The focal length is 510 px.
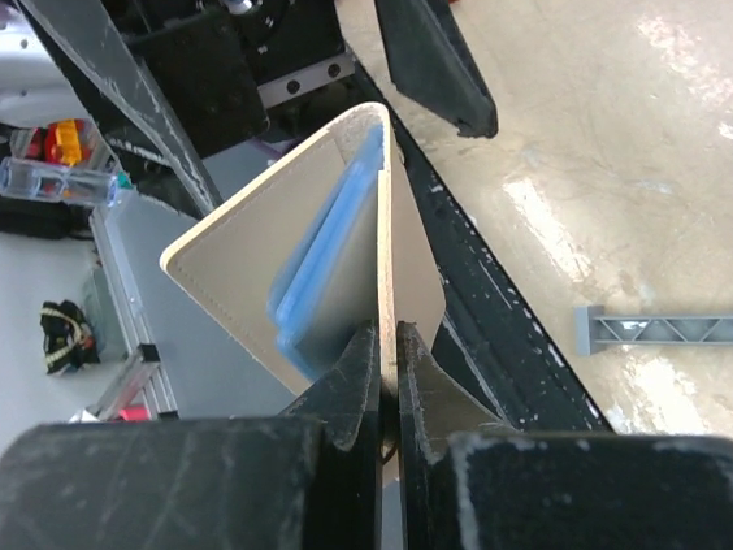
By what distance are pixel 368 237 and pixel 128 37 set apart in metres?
0.12

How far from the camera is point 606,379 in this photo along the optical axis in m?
0.34

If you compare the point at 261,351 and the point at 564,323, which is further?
the point at 564,323

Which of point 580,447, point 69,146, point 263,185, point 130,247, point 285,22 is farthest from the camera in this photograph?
point 69,146

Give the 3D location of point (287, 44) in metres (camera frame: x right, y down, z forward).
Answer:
(-0.032, -0.095, 0.212)

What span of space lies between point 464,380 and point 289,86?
27.1cm

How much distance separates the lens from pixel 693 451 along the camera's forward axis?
0.103 feet

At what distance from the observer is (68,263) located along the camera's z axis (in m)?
2.64

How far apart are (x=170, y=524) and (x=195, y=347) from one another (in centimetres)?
69.1

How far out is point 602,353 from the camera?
33.9 cm

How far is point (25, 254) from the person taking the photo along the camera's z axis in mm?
2539

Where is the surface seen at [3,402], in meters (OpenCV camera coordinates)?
(-1.481, 0.519, 2.155)

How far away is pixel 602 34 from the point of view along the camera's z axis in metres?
0.34

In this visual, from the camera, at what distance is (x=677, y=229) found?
309 mm

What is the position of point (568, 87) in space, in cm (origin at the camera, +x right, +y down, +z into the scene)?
(14.5, -13.5, 35.7)

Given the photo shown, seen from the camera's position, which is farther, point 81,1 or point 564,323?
point 564,323

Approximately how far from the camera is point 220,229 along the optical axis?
13.6 cm

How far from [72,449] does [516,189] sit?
383 millimetres

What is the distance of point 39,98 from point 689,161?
47.2cm

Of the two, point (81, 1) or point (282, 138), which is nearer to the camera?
point (81, 1)

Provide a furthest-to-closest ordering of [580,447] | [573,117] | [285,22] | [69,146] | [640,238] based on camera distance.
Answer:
[69,146], [573,117], [640,238], [285,22], [580,447]

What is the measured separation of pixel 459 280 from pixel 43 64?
32.8cm

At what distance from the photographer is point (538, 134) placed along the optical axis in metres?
0.37
